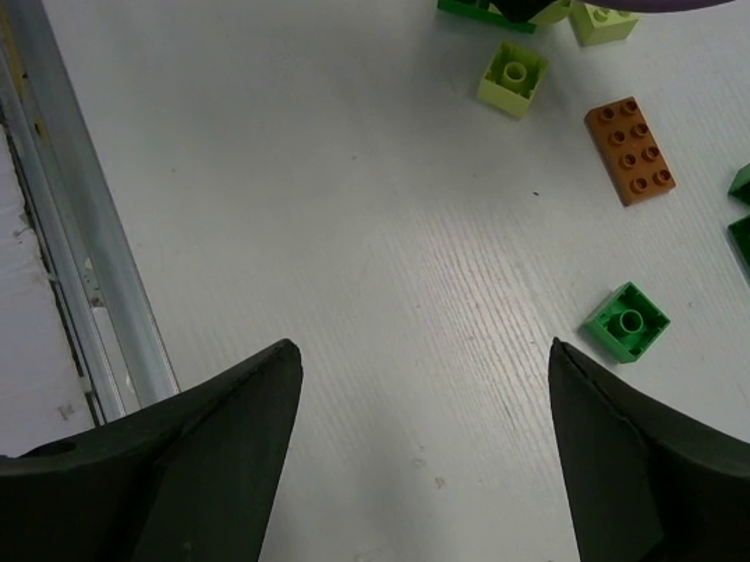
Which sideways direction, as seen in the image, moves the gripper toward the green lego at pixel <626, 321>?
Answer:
right
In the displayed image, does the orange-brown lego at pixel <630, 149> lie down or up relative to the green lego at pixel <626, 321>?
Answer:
up
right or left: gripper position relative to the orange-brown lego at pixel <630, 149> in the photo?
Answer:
left
